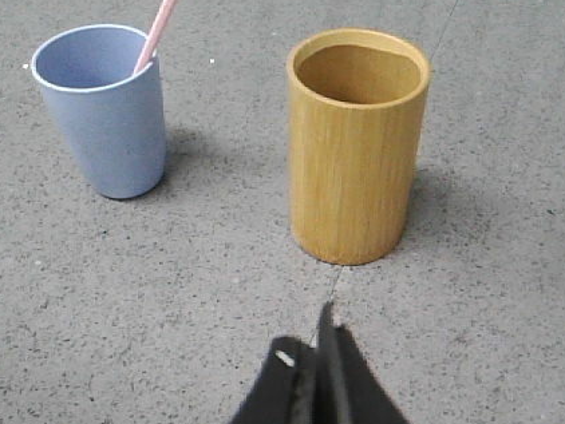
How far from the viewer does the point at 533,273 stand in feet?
1.406

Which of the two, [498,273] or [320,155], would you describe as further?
[498,273]

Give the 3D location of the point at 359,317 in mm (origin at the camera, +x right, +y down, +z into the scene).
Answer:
(48, 65, 407)

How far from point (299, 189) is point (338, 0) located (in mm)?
355

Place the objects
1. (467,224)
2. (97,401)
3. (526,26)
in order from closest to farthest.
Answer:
(97,401) → (467,224) → (526,26)

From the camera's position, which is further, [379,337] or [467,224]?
[467,224]

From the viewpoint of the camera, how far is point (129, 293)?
1.396 feet

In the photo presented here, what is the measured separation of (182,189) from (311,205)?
0.127 meters

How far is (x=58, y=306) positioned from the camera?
41.9cm

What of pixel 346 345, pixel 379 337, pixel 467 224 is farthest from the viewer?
pixel 467 224

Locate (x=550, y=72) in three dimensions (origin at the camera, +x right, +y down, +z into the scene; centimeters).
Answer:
(24.3, -12.6, 59.1)

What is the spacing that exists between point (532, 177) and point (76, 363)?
34.5cm

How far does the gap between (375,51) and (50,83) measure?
0.700ft

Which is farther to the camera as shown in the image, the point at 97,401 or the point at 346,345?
the point at 97,401

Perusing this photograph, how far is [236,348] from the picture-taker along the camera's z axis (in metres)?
0.394

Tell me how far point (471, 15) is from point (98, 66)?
38.8 centimetres

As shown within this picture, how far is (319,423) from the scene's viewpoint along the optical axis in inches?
3.86

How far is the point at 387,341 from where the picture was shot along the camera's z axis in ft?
1.293

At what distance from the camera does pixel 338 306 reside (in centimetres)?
41.3

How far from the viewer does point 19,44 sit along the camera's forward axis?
64.2 centimetres

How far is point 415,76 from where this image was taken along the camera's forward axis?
1.262 ft

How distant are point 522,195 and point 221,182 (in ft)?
0.732

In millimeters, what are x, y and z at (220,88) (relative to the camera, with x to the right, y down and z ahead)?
(-55, -109, 585)
